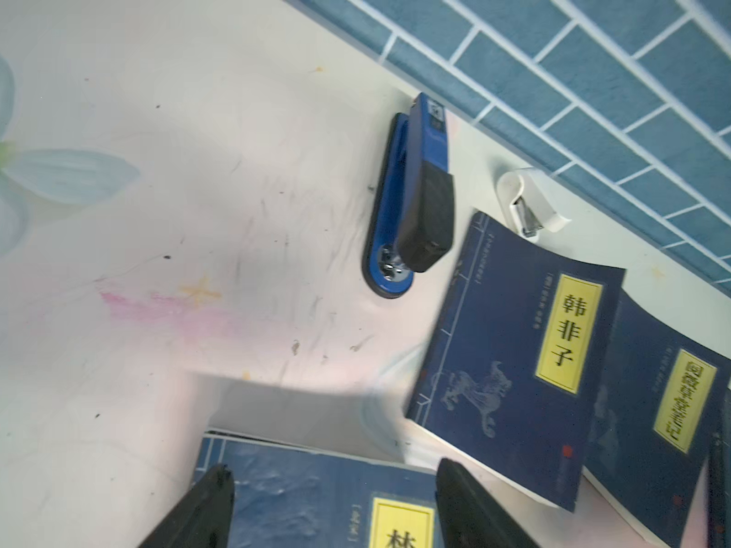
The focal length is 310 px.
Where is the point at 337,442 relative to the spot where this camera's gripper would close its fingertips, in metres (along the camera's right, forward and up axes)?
(-0.008, 0.093, -0.042)

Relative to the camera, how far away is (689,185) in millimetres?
382

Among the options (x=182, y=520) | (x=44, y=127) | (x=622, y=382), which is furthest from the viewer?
(x=622, y=382)

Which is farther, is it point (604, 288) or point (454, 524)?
point (604, 288)

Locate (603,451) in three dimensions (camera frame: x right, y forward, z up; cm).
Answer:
(19.8, 27.1, -14.0)

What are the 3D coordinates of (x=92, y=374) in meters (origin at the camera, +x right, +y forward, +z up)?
(-0.140, 0.140, -0.048)

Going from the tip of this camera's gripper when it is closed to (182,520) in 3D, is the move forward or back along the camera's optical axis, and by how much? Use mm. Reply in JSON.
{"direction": "back", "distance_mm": 29}

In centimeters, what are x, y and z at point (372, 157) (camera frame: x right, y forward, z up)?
(0.3, 26.1, 8.9)

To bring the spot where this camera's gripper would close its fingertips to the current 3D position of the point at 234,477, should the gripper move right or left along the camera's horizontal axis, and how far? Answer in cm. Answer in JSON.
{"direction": "left", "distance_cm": 5.1}

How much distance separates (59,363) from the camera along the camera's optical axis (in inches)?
5.34

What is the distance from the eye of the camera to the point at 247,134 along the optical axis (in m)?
0.217

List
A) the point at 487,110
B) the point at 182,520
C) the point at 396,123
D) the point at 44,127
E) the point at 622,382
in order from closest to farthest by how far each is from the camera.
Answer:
the point at 182,520 < the point at 44,127 < the point at 396,123 < the point at 622,382 < the point at 487,110

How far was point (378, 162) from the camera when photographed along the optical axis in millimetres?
263

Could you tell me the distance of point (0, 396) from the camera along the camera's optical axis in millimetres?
123

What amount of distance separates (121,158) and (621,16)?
37.4cm

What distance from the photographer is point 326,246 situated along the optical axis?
22.0cm

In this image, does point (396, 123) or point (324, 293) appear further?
point (396, 123)

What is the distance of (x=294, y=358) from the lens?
187 mm

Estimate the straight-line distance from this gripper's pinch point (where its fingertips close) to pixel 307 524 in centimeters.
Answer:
7.5

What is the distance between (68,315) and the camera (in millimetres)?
143

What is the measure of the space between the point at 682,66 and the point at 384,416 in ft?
1.177

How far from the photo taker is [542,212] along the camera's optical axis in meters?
0.285

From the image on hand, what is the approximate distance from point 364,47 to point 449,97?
10.1 centimetres

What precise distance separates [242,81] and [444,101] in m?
0.215

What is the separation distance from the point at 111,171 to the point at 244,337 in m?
0.122

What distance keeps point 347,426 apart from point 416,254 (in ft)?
0.360

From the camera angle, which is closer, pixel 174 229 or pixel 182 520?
pixel 182 520
